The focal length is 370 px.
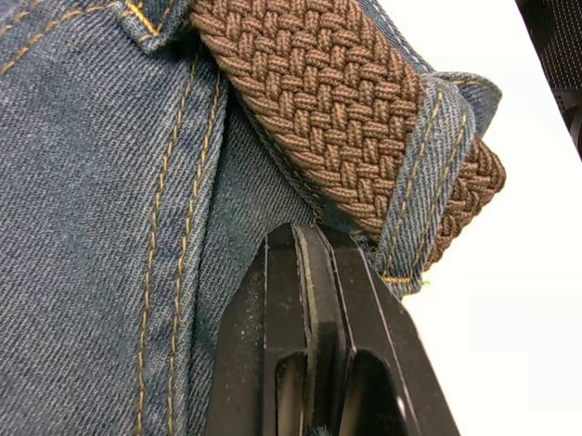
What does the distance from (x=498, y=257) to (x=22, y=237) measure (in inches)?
5.11

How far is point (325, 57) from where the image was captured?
82mm

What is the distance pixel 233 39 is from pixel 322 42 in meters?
0.020

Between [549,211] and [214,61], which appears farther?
[549,211]

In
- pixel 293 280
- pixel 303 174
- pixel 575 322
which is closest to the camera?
pixel 293 280

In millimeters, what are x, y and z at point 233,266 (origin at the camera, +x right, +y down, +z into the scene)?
(-14, 12, 90)

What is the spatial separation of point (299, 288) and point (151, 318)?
4.0 centimetres

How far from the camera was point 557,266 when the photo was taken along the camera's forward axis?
0.402ft

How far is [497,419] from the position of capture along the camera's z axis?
0.341 ft

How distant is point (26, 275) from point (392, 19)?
0.125m

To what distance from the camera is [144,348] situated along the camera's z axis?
0.270 ft

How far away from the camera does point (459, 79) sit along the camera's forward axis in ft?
0.329

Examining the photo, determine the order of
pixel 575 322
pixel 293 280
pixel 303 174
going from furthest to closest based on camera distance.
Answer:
pixel 575 322 > pixel 303 174 > pixel 293 280

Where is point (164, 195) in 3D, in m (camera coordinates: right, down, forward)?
(-0.029, -0.005, 0.083)

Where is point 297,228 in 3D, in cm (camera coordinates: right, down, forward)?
(0.1, 0.2, 8.1)

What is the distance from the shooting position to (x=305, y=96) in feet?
0.267

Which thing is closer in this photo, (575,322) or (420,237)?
(420,237)

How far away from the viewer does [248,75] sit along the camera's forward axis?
8.1 centimetres

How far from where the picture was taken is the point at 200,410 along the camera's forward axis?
82 mm

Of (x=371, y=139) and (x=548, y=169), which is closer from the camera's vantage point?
(x=371, y=139)

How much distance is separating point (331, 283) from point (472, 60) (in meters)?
0.111

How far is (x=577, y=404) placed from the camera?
11.3 centimetres
